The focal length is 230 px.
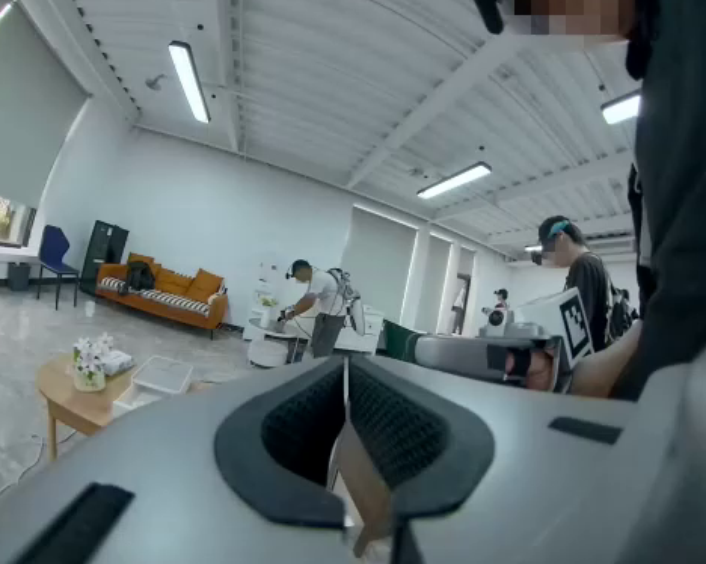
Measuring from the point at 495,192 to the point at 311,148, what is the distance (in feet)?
9.66

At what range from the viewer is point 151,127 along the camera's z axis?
7.735ft

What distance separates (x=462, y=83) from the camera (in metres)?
1.23

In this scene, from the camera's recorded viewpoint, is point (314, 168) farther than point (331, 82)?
Yes

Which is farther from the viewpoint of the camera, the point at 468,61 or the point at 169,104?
the point at 169,104

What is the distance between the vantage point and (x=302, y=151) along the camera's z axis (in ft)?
10.11

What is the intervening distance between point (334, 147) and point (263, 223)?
165.3 centimetres

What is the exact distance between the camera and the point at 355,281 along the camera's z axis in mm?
4146

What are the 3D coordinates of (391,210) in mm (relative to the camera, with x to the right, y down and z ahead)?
(779, -1422, 4312)

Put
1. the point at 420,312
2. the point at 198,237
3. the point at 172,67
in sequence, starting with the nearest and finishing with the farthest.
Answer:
the point at 172,67 < the point at 198,237 < the point at 420,312

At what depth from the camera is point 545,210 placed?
307.8cm

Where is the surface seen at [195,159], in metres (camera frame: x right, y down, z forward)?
(-2.605, -1.945, 2.876)

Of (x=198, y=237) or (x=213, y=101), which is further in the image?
(x=198, y=237)

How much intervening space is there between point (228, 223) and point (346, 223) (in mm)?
2002

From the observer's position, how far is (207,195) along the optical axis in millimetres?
3033

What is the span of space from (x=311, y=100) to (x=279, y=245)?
7.278ft

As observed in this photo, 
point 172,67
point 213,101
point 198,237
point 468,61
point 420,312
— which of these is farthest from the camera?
point 420,312

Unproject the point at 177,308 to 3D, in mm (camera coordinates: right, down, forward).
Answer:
(-2181, 397, 2410)

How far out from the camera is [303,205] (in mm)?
3620

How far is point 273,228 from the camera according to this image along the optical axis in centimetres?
346.7

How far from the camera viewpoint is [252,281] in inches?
133.60

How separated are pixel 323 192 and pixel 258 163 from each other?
1231 millimetres

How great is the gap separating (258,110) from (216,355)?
9.837 feet
